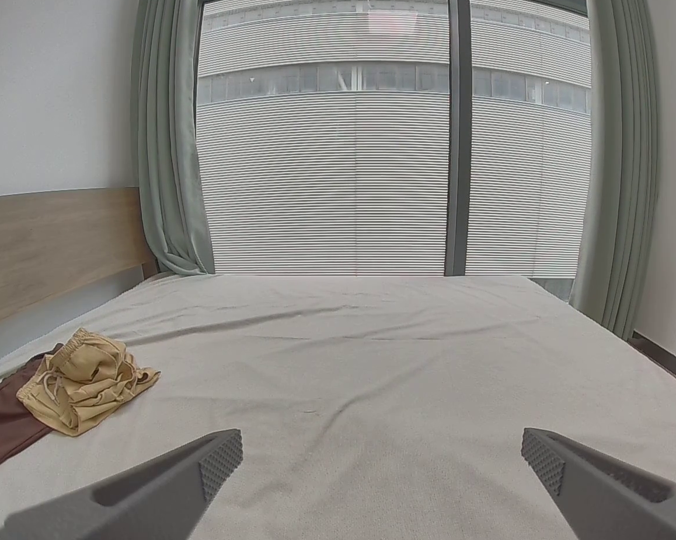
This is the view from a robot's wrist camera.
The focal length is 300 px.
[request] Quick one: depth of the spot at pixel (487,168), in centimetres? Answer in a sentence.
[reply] Measured from the camera, the spot at pixel (487,168) is 133.1cm away.
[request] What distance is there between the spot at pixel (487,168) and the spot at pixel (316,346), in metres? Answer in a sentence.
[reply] The Euclidean distance from the spot at pixel (487,168) to the spot at pixel (316,346) measures 1.189m.
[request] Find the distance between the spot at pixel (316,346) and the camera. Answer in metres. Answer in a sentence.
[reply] From where the picture was taken, the spot at pixel (316,346) is about 0.779m away.
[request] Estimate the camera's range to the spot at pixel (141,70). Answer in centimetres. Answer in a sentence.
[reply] The spot at pixel (141,70) lies at roughly 127.4cm from the camera.
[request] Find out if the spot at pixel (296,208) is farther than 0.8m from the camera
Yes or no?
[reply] Yes.
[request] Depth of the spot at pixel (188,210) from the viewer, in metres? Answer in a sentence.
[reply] In this image, the depth of the spot at pixel (188,210) is roughly 1.475m.
